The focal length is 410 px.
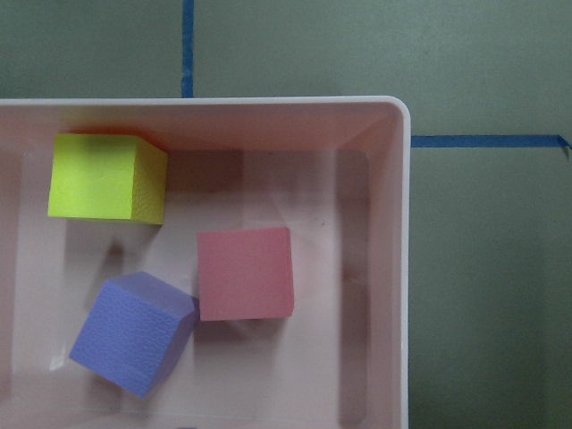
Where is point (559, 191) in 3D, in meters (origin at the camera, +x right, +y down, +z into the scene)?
(0.220, -0.017, 0.333)

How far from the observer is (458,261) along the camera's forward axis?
1.100 ft

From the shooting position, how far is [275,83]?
354mm

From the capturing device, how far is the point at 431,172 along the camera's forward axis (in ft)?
1.117

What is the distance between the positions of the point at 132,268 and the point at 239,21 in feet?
0.761

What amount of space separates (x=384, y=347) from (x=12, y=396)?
317mm

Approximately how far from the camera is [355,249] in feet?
1.113

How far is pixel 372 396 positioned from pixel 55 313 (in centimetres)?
27.3

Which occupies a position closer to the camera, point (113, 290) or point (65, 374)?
point (113, 290)

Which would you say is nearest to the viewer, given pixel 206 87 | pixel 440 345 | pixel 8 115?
pixel 8 115

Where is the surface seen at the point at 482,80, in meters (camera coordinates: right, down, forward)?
(0.162, -0.110, 0.342)

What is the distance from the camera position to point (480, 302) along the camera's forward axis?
33.2 cm

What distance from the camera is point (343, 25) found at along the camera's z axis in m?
0.353

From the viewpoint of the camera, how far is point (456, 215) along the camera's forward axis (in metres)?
0.337

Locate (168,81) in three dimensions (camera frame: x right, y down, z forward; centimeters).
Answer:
(-10.4, -11.5, 36.1)

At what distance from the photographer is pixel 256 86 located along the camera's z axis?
355 mm

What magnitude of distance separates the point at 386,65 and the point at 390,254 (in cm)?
17.2

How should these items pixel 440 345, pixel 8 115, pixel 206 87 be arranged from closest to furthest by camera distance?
pixel 8 115 < pixel 440 345 < pixel 206 87

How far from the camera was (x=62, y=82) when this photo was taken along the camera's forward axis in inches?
14.49

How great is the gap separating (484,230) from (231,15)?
281mm

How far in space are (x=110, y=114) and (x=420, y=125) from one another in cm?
23.9

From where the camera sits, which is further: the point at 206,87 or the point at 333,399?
the point at 206,87
